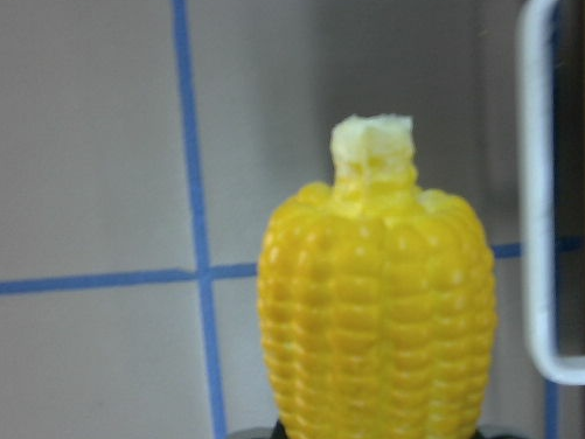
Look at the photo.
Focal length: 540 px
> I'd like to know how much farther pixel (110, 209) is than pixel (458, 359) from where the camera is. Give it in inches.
The distance from the camera to pixel (110, 209) exceeds that to pixel (458, 359) by 11.0 in.
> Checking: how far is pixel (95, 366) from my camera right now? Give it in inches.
Judging by eye, pixel (95, 366) is 15.8 in from the camera.
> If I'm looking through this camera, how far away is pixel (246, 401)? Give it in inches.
The distance from the camera to pixel (246, 401) comes out to 15.7 in.
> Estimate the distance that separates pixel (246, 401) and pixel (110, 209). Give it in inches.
The vector from pixel (246, 401) to pixel (110, 209) has a length of 6.6 in.
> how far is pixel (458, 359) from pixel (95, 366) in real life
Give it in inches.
The actual distance between pixel (95, 366) and pixel (458, 359) is close to 14.0 in.
